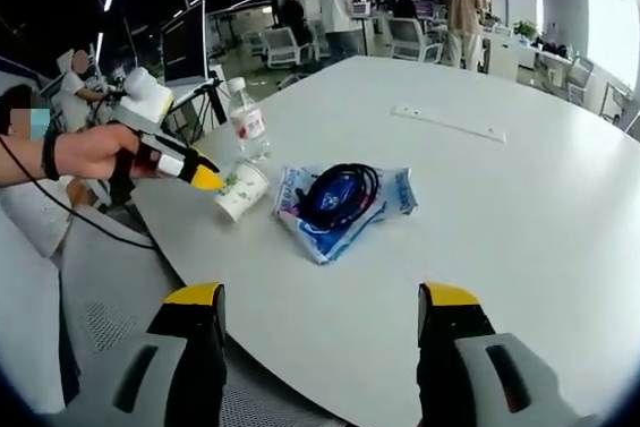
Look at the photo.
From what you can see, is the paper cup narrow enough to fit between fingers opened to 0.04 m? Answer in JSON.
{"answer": false}
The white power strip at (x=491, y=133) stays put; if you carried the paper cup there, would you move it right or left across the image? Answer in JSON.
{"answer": "right"}
